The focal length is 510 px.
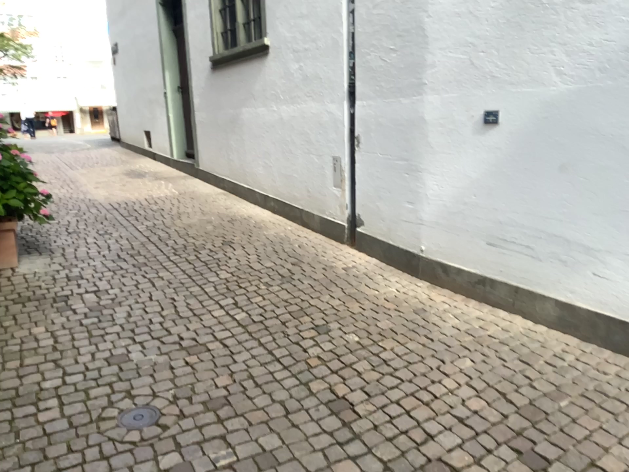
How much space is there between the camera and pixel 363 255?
176 inches

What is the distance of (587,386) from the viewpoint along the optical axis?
8.20ft

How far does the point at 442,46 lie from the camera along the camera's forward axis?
3459mm

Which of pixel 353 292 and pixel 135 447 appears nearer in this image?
pixel 135 447

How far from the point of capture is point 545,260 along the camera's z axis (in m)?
3.05

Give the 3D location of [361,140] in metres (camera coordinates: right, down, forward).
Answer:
(0.45, -0.82, 4.41)

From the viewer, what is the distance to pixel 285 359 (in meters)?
2.91

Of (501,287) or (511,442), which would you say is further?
(501,287)

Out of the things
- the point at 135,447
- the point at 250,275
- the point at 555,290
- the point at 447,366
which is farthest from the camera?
the point at 250,275

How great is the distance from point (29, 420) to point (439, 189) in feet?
9.25

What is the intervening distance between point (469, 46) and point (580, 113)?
2.85 ft

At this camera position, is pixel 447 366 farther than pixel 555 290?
No

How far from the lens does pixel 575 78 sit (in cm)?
275

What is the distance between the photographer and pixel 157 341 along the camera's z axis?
122 inches

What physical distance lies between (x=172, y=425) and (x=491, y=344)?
178cm

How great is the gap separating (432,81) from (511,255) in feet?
4.31

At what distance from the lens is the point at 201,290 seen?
3.89 metres

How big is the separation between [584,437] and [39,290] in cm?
361

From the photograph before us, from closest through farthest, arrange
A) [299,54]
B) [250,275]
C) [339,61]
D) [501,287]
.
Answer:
[501,287], [250,275], [339,61], [299,54]

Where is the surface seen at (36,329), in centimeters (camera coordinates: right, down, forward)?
(-170, 58, 321)

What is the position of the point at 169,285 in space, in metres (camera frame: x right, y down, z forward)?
(-1.08, 0.38, 3.99)

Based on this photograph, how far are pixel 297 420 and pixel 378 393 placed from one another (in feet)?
1.46

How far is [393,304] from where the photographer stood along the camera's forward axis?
11.5ft
